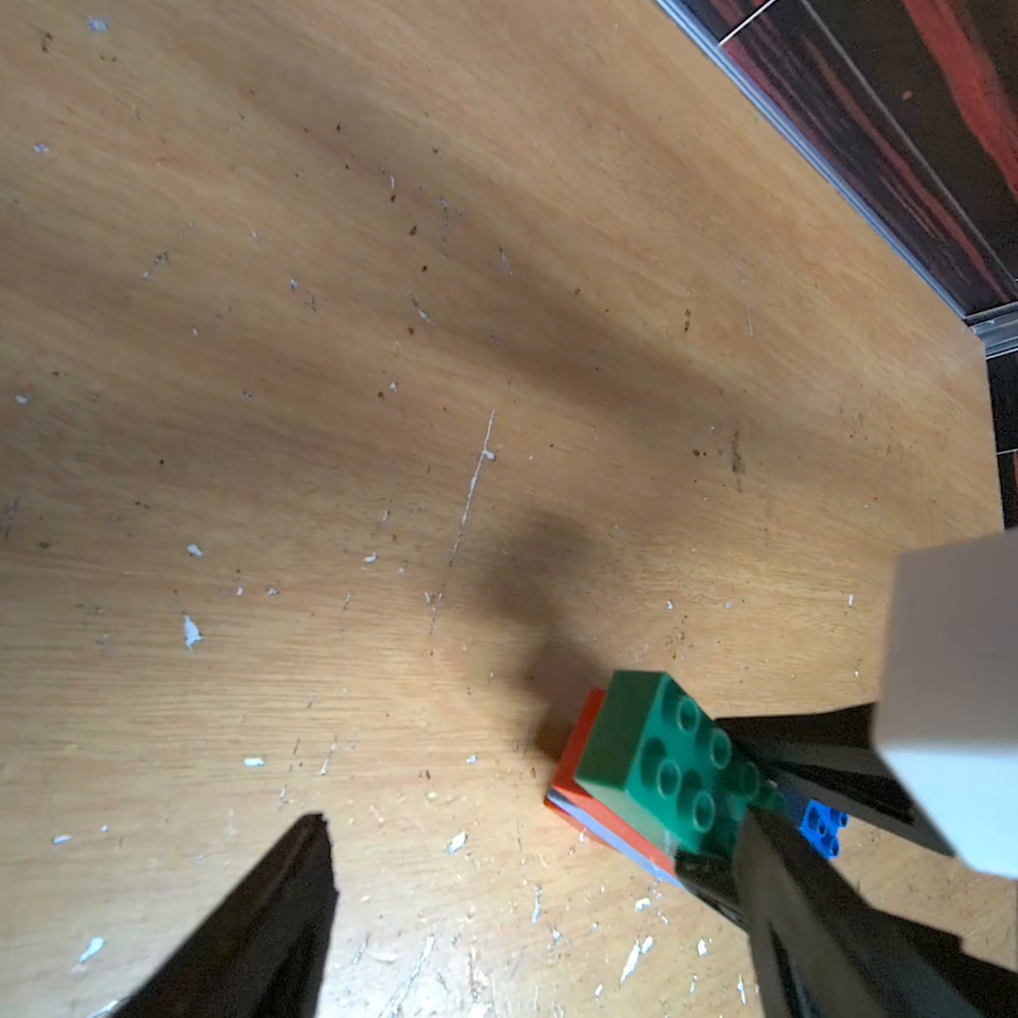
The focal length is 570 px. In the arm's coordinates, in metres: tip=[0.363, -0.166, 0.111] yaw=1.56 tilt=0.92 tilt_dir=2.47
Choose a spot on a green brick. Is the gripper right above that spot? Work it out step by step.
Green brick: at (663, 769)
Where the gripper would land: (316, 751)
Gap right in the picture: about 0.065 m
Gap up in the picture: about -0.001 m
Picture right, in the arm's axes = (cos(yaw), sin(yaw)) = (cos(1.56), sin(1.56)) = (0.011, 1.000)
Picture up, in the arm's axes = (-sin(yaw), cos(yaw)) = (-1.000, 0.011)
Move = gap right * picture right + gap up * picture up = 0.065 * (0.011, 1.000) + (-0.001) * (-1.000, 0.011) = (0.002, 0.065) m
New position = tip + move = (0.363, -0.166) + (0.002, 0.065) = (0.365, -0.101) m
Distance to move = sqrt(0.002^2 + 0.065^2) = 0.065 m
Lined up (within 0.02 m)? 0.065 >= 0.02, so no
